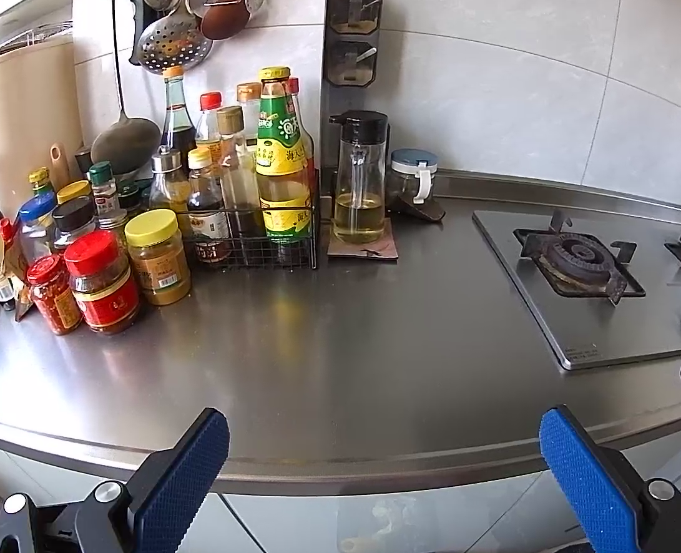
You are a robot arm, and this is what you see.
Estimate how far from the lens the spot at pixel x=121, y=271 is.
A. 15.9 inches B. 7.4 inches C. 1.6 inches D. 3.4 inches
A.
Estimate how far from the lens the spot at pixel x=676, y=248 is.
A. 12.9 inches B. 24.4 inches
B.
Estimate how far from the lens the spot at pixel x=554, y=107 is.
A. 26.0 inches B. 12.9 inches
A.
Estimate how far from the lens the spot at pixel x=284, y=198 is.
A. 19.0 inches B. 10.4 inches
A.
